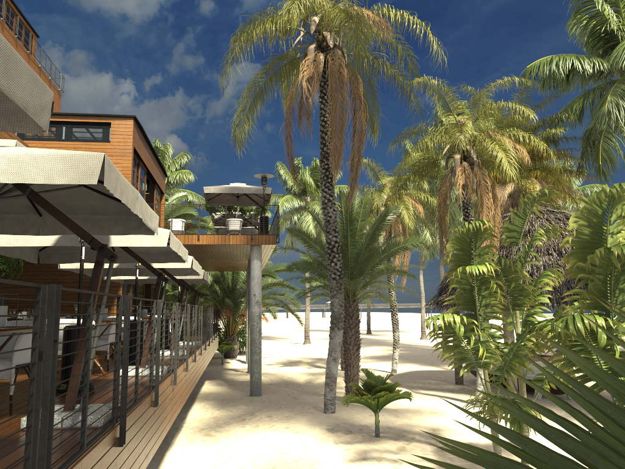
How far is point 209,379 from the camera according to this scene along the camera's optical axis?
835 inches

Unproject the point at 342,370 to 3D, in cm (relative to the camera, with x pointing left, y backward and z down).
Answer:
(-130, -2378, 645)

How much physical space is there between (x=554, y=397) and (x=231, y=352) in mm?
31517

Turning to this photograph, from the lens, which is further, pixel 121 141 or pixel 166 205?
pixel 166 205

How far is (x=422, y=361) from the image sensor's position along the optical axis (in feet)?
95.2

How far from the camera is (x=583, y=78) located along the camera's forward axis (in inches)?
897

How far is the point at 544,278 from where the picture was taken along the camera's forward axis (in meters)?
9.70

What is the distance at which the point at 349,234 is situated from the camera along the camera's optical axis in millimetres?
15944

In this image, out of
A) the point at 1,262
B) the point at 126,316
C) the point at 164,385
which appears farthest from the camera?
the point at 1,262

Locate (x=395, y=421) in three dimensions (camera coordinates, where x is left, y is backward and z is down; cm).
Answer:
(-201, -1316, 480)

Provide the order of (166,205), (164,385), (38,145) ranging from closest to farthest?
(164,385) < (38,145) < (166,205)

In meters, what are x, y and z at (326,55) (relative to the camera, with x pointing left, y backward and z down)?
(-0.39, -15.42, -4.81)

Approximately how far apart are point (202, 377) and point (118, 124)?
10309mm

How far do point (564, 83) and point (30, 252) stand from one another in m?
23.0

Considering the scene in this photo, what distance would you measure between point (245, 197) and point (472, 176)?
29.3ft

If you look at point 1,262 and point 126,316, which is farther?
point 1,262

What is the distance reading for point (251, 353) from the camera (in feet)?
57.3

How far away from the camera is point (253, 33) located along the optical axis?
15275 millimetres

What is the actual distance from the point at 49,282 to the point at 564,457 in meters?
17.6

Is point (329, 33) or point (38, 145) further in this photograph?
point (38, 145)

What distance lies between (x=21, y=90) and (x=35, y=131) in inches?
14.5

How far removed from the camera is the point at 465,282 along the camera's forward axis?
7987 millimetres

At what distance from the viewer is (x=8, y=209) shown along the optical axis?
553 centimetres
